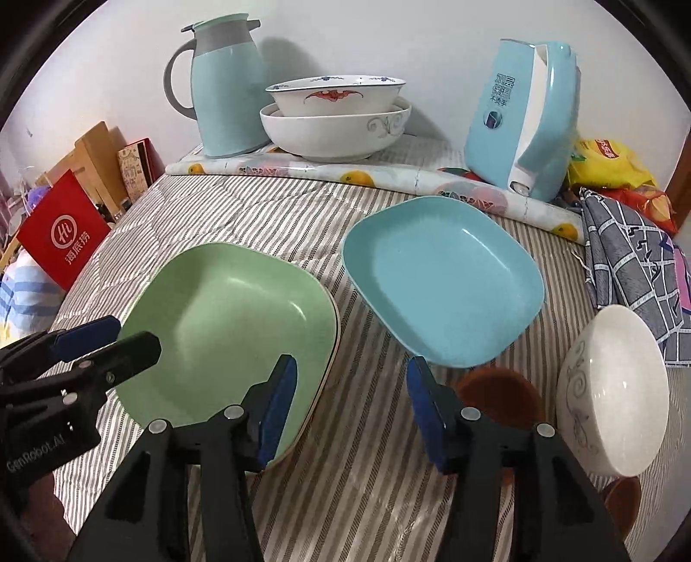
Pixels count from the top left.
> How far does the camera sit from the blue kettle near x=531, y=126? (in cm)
17.9 centimetres
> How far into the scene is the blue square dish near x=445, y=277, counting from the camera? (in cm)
20.2 centimetres
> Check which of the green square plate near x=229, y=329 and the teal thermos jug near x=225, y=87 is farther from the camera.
the teal thermos jug
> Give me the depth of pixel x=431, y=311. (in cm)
18.6 centimetres
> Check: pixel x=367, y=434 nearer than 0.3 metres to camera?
yes
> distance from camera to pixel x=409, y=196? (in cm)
26.8 centimetres
